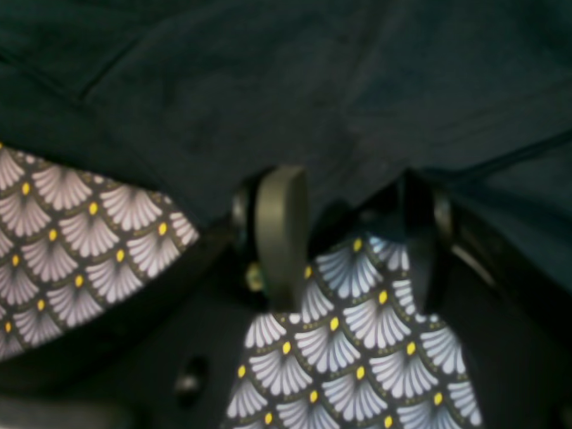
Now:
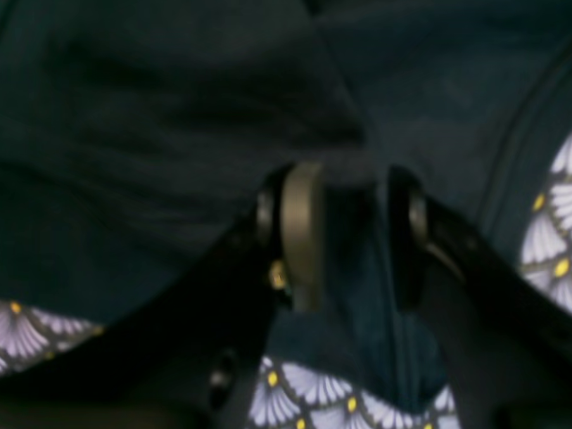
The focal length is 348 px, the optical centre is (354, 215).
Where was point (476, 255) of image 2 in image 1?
on the gripper
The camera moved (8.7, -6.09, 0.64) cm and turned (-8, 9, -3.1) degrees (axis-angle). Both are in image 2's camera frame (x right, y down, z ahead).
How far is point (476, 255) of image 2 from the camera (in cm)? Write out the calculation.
Match in image 1: it moves with the camera, so can't triangulate
Estimated depth ≈ 7.3 cm
